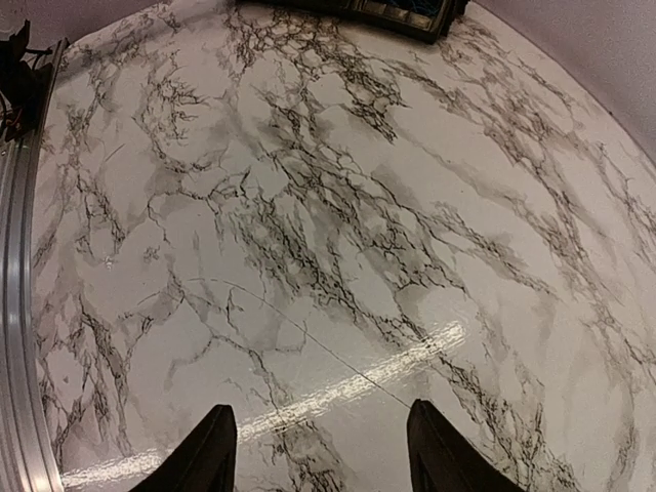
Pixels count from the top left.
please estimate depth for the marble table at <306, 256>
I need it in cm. 26.8
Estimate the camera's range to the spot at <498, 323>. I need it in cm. 23.4
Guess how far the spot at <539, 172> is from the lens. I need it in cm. 29.4
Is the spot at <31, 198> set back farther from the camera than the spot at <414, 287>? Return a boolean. True
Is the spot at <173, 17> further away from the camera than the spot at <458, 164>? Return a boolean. True
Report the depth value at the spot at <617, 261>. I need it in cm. 24.7
